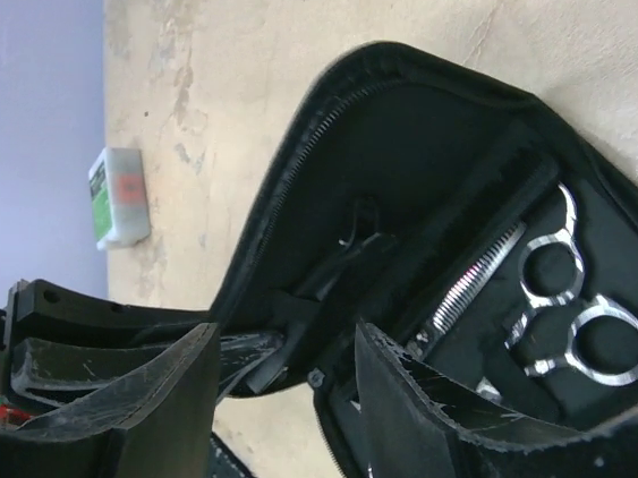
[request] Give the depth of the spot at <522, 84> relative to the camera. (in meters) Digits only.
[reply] 0.203
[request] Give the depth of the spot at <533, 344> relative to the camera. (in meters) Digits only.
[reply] 0.197
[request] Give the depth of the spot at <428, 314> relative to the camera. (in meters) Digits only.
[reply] 0.234
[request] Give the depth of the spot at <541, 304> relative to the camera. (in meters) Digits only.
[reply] 0.193
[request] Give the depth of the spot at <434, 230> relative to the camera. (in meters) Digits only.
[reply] 0.216
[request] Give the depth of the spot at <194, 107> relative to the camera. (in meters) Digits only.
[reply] 0.450
